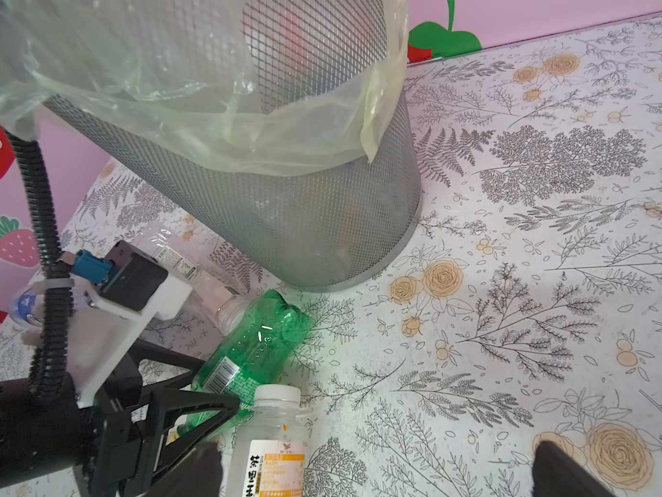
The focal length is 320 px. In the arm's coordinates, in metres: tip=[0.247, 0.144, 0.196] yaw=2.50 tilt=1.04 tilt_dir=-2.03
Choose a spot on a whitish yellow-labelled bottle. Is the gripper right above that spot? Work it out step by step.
Whitish yellow-labelled bottle: at (271, 475)
Spot straight below the gripper: (447, 476)
Offset right in the picture: about -0.121 m
Offset up in the picture: about 0.002 m
Picture right, in the arm's axes = (cos(yaw), sin(yaw)) = (cos(2.50), sin(2.50)) = (-0.801, 0.598)
Picture up, in the arm's axes = (-sin(yaw), cos(yaw)) = (-0.598, -0.801)
Move = offset right * picture right + offset up * picture up = -0.121 * (-0.801, 0.598) + 0.002 * (-0.598, -0.801) = (0.096, -0.074) m
Goal = tip + move = (0.247, 0.144) + (0.096, -0.074) = (0.343, 0.070) m
Distance to move = sqrt(0.096^2 + (-0.074)^2) = 0.121 m
Lined up (within 0.02 m)? 0.121 >= 0.02, so no
